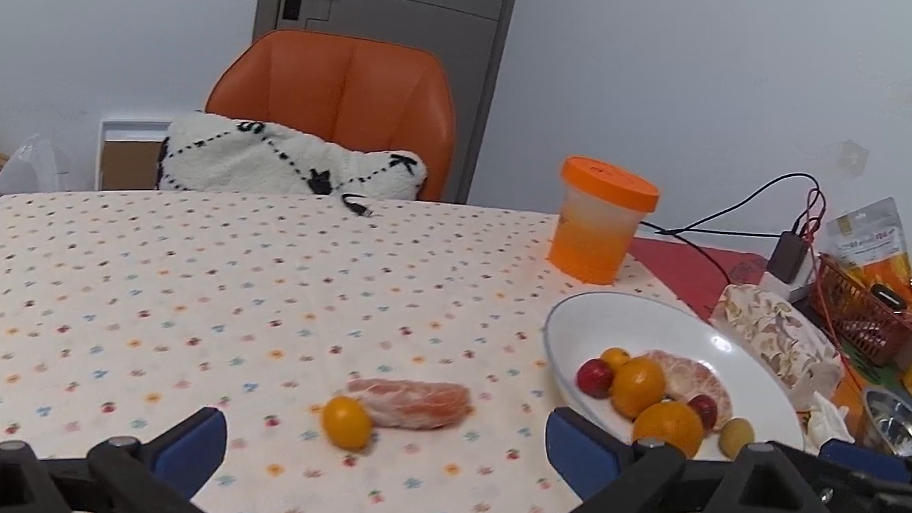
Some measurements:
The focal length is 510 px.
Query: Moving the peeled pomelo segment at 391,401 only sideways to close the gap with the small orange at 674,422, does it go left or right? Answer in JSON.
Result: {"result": "right"}
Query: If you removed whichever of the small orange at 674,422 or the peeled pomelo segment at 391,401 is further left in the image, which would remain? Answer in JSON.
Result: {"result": "the small orange"}
